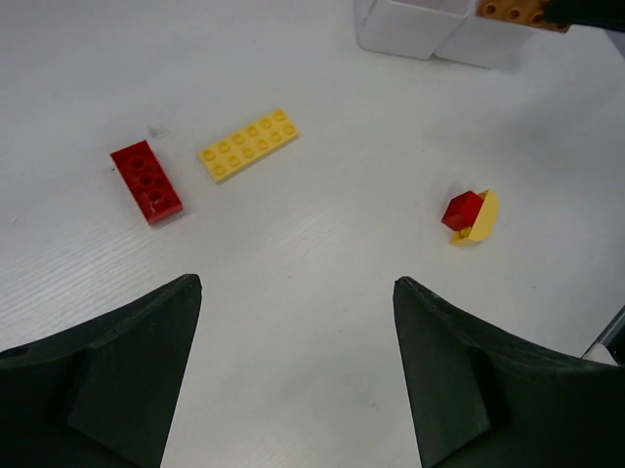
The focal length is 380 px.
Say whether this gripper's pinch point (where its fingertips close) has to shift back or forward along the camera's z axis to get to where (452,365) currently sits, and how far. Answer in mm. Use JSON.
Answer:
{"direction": "back", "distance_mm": 62}

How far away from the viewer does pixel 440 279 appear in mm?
390

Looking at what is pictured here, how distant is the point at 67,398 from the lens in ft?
0.23

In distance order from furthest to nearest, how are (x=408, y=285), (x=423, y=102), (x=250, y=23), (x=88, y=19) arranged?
(x=423, y=102)
(x=250, y=23)
(x=88, y=19)
(x=408, y=285)

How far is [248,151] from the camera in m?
0.35

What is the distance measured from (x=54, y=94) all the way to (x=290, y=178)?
0.713 feet

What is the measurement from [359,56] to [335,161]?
132 millimetres

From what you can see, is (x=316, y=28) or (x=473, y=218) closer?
(x=473, y=218)

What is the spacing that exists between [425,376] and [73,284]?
0.29 meters

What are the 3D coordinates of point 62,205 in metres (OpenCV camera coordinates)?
(-0.202, -0.028, 0.310)

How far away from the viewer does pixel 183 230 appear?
33.1 centimetres

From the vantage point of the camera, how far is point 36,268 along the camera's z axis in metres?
0.30

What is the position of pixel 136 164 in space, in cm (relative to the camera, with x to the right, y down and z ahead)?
(-14.3, -6.2, 31.4)

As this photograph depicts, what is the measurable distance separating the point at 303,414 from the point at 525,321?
10.23 inches

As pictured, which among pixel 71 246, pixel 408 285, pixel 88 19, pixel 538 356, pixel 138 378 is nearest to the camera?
pixel 538 356

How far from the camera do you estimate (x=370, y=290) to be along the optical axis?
0.37 m

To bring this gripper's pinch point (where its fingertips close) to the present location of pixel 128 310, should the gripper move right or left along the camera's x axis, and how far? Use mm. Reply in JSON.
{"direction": "left", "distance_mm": 44}

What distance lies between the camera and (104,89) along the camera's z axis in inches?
13.30

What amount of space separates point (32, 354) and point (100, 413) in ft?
0.06

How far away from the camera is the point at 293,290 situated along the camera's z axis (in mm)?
347

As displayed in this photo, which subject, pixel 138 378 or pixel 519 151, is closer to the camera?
pixel 138 378

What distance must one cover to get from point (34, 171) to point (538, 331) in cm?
50.9

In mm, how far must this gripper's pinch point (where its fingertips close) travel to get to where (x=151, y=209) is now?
206

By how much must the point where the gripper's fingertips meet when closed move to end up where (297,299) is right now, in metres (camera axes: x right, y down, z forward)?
(-0.005, 0.038, 0.197)

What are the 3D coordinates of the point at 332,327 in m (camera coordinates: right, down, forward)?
(0.022, 0.080, 0.350)

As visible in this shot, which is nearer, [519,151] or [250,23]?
[250,23]

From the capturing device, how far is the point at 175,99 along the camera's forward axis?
353 millimetres
